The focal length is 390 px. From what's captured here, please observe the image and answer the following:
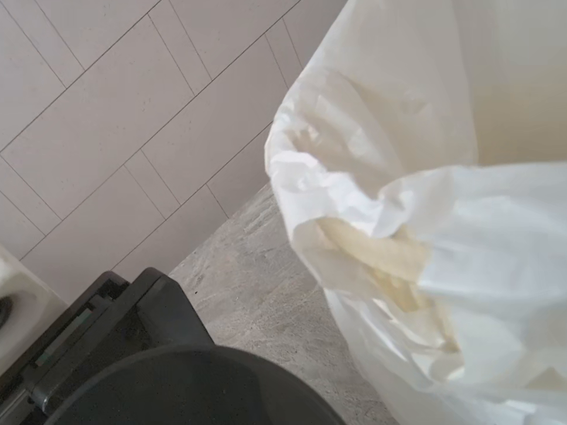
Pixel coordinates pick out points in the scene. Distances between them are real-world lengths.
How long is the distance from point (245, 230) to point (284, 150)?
1.779 ft

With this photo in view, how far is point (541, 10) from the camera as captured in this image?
268mm

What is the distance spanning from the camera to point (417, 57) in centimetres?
20.9

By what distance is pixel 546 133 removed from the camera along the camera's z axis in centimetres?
30.5

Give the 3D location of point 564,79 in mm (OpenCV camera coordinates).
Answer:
(155, -66, 286)

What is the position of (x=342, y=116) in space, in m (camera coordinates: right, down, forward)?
(0.019, -0.030, 0.158)

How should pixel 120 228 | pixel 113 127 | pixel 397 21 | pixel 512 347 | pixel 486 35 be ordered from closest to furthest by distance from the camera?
pixel 512 347, pixel 397 21, pixel 486 35, pixel 113 127, pixel 120 228

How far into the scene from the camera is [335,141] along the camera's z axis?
0.150 meters

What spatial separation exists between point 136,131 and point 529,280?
2.146 ft

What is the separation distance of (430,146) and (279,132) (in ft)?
0.313

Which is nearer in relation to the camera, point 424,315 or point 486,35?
point 424,315

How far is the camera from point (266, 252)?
0.606 metres

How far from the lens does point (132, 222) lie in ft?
2.229

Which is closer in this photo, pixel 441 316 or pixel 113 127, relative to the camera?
pixel 441 316

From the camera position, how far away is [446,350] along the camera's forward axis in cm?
10.4

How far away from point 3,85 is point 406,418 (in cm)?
64.0

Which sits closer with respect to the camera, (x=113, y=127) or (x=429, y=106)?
(x=429, y=106)

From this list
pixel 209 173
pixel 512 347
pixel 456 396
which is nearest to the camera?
pixel 512 347

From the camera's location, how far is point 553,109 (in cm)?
29.6

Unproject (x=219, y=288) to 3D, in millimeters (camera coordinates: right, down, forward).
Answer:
(-99, 109, 591)

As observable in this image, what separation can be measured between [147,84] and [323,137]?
56.5 cm

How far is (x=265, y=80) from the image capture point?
738 millimetres

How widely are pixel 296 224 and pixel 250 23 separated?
0.657m
